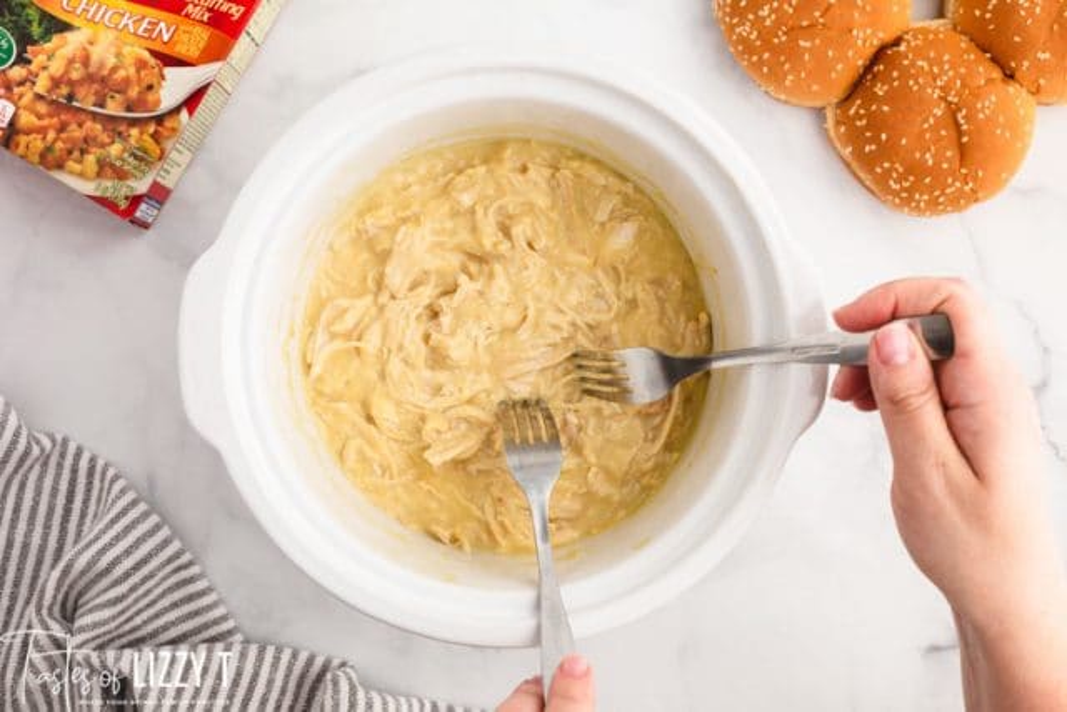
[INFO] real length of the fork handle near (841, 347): 11.7 cm.
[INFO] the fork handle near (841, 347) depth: 69.7 cm.
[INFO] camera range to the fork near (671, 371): 77.4 cm.
